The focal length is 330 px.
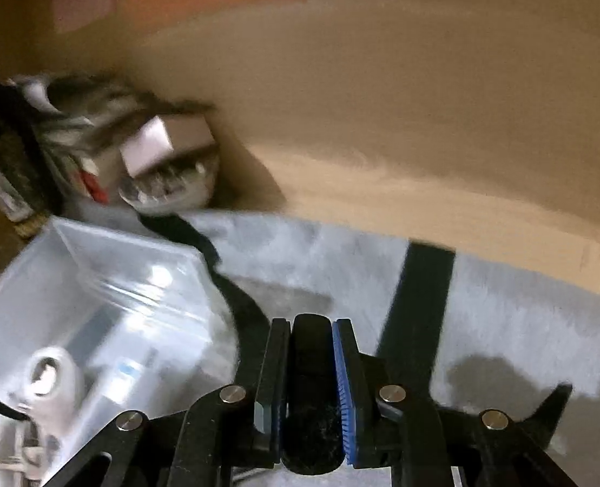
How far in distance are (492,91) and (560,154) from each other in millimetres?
83

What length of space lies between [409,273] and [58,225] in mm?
295

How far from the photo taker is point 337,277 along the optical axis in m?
0.260

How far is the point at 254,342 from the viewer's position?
226mm

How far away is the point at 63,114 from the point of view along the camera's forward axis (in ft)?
0.913

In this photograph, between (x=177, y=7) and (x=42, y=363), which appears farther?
(x=177, y=7)

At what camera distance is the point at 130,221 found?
30.7 cm

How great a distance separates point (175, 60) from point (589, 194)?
437 millimetres

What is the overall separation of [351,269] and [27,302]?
0.909ft

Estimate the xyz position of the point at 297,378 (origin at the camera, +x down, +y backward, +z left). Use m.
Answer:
(0.041, -0.096, 0.001)

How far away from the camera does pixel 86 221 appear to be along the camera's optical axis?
12.66 inches

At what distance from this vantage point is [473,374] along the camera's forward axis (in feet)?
0.610

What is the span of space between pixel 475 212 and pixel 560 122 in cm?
12.2

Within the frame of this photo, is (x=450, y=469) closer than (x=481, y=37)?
Yes

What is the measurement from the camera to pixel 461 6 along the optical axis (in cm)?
18.1

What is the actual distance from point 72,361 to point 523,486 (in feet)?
0.823

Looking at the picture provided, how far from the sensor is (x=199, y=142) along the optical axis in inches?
12.94

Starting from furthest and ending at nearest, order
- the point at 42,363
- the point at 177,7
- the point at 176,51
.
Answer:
1. the point at 176,51
2. the point at 177,7
3. the point at 42,363

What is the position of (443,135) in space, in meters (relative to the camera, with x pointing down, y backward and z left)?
(-0.094, -0.258, -0.123)

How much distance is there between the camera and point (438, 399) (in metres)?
0.179

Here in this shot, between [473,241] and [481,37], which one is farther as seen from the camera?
[473,241]

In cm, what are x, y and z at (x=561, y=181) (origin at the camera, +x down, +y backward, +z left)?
(-5.6, -22.6, -23.2)

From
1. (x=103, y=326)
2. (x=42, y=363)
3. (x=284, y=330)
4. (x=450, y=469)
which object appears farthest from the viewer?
(x=103, y=326)
